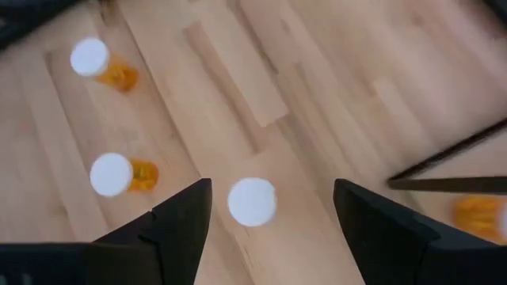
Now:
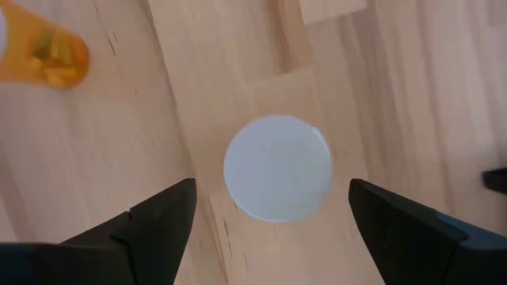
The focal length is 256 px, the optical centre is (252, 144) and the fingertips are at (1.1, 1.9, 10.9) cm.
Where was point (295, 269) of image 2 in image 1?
[294, 268]
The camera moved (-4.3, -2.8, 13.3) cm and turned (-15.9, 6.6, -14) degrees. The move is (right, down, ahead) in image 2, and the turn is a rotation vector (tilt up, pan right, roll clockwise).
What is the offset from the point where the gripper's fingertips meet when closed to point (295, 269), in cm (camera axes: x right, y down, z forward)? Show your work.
Match in image 1: (294, 268)
Lens distortion: small
Without the rotation = (294, 268) rotated by (15.9, -6.6, 14) degrees = (242, 191)
Shift in y = 191 - 269 = -78 px
Pixels from centre = 191 - 144 = 47 px
Depth = (focal length · move down - pixels from centre · move ahead) / shift = (256 · (-2.8) - 47 · 13.3) / (-78) = (-716.8 - 625.1) / (-78) = -1341.9 / (-78) = 17.2 cm
Right of the camera ≈ 3.0 cm
Down from the camera ≈ 8.5 cm
Offset = (right, down, depth) - fingertips = (3.0, 8.5, 17.2) - (1.1, 1.9, 10.9) = (1.9, 6.6, 6.3) cm
If I closed now, would that point be between the fingertips? no
